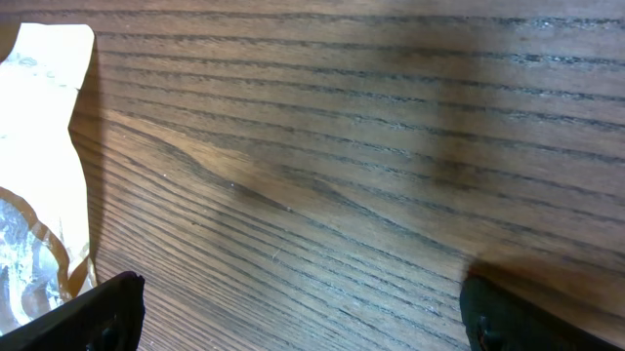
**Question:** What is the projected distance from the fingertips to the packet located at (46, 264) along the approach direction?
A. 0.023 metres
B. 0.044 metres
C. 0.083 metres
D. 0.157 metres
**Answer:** B

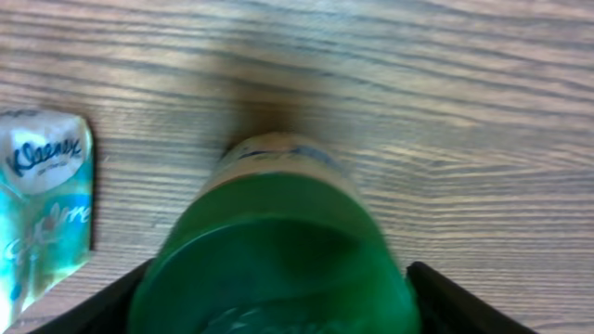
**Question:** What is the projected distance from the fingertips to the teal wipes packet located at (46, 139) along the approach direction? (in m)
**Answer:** 0.030 metres

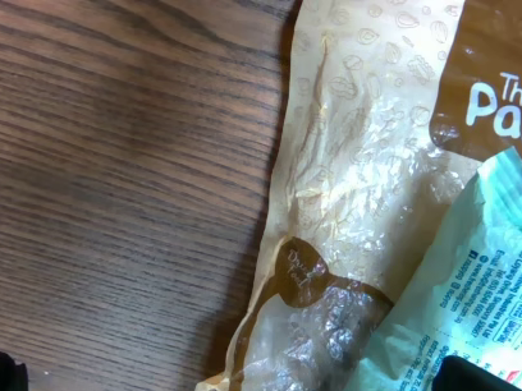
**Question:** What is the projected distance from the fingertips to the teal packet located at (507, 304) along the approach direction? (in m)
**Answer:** 0.007 metres

